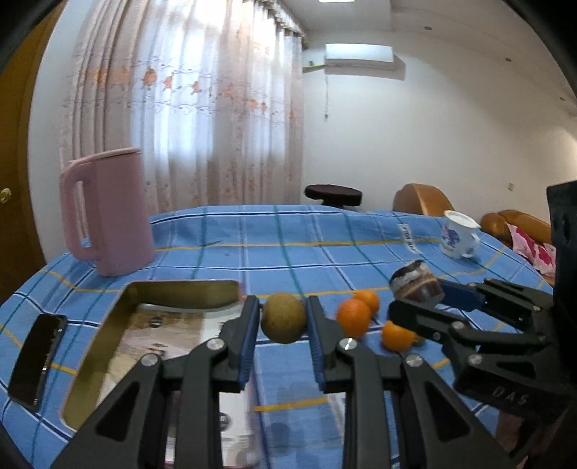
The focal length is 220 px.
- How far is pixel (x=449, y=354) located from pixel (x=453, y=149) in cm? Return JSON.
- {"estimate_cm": 284.6}
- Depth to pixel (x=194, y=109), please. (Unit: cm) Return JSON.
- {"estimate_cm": 101.7}
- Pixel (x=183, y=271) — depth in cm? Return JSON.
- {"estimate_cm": 33.3}
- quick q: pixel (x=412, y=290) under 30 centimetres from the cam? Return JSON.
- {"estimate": true}
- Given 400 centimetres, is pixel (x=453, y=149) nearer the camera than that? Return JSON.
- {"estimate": true}
